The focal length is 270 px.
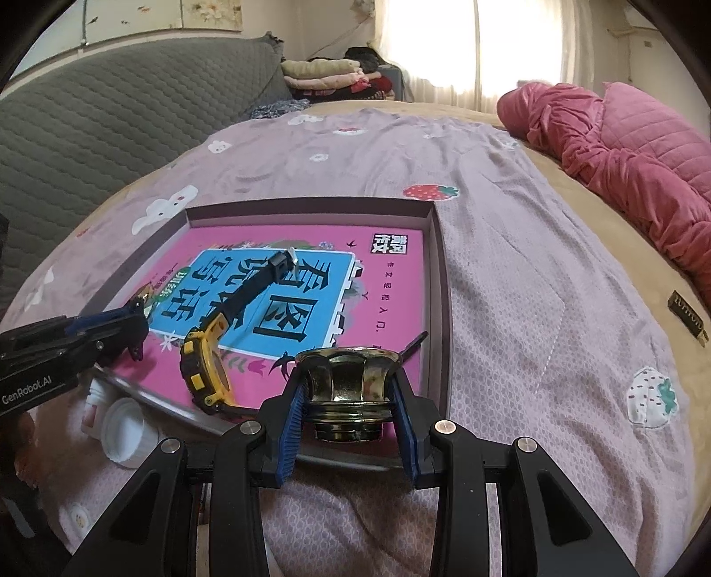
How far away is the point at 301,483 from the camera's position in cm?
10.9

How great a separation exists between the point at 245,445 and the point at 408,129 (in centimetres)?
71.7

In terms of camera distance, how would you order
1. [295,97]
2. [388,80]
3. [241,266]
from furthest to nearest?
[388,80] → [295,97] → [241,266]

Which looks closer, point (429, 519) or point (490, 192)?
point (429, 519)

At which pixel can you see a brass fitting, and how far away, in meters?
(349, 386), 0.104 meters

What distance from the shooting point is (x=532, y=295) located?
19.0 centimetres

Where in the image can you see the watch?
(209, 355)

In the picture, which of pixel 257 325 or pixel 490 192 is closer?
pixel 257 325

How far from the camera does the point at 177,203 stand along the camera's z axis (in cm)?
38.4

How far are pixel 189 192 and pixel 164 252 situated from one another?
0.213 m

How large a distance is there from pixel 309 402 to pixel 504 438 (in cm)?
10.3

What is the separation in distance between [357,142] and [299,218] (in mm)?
341

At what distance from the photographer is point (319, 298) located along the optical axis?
196mm

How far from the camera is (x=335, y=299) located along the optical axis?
195 mm

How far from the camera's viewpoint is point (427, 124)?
61.9 centimetres

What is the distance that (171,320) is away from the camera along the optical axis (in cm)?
19.0

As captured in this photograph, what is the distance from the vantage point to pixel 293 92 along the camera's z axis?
140.8 centimetres

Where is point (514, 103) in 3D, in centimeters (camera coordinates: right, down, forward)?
(55.2, -67.7, 61.2)

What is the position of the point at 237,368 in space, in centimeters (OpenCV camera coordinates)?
(-7.0, 4.0, 15.7)
